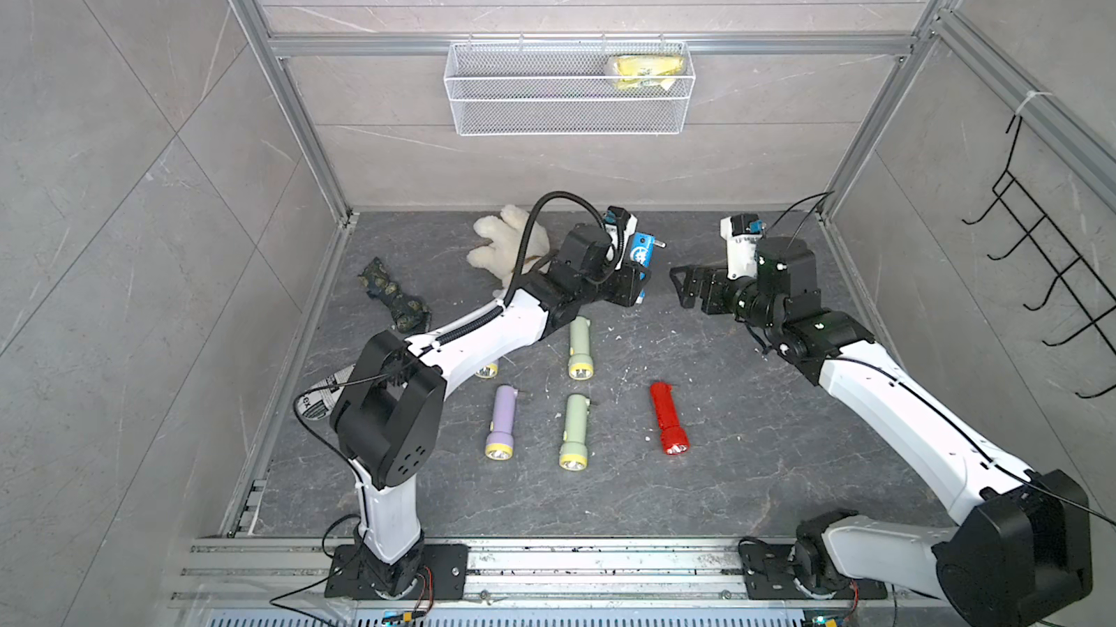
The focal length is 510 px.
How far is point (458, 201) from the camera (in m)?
1.262
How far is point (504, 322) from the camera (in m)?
0.585
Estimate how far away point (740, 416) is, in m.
0.909
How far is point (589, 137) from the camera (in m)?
1.110
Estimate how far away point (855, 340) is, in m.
0.562
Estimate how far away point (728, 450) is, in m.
0.872
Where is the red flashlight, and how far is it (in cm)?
(674, 436), 85.0 cm
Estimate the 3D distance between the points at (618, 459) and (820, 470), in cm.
33.8
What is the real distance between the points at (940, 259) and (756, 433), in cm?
46.6
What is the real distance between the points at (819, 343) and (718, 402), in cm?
40.1
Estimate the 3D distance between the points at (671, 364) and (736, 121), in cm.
53.3
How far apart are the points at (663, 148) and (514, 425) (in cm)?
66.4
